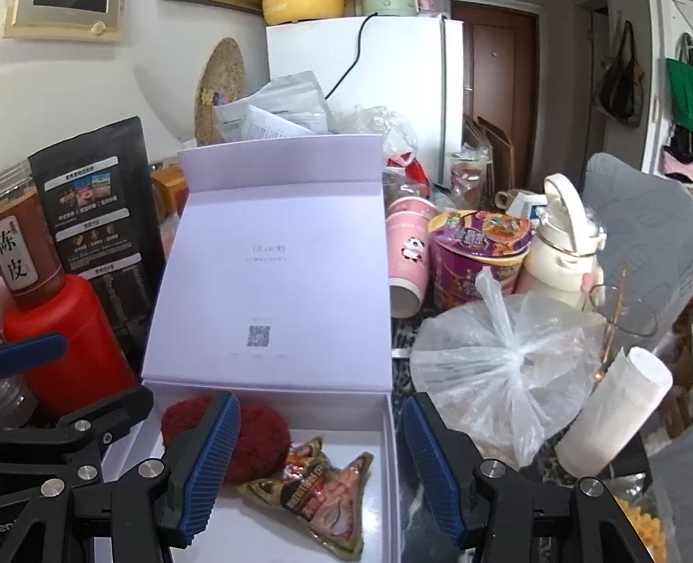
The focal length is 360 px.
1. Camera-to-box at 391,487 range, in cm? Return JSON.
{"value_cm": 21.5}
2. how far the tied plastic bag at 515,366 from the cream bottle at 567,239
Report lengths in cm. Return JSON.
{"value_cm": 19.7}
3. The noodle cup at 480,256: how much farther than the snack packet at 324,493, in cm? Return JSON.
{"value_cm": 15.8}
4. Say the depth of the tied plastic bag at 515,366. Report lengths in cm. Return JSON.
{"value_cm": 23.1}
5. Which one is closer to the lens, pixel 584,241 or the paper roll at 613,412, in this image? Return JSON.
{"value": "paper roll at 613,412"}
6. How far are the box at 391,487 and the noodle cup at 480,256 from each other, in cm? Return JSON.
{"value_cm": 25.3}
7. How far does the cream bottle at 567,239 lie from the point of view of this shot, in cm? Return JSON.
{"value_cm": 33.9}
8. What's the depth of pixel 401,20 in this frame, in cm? Return JSON.
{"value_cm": 70.3}
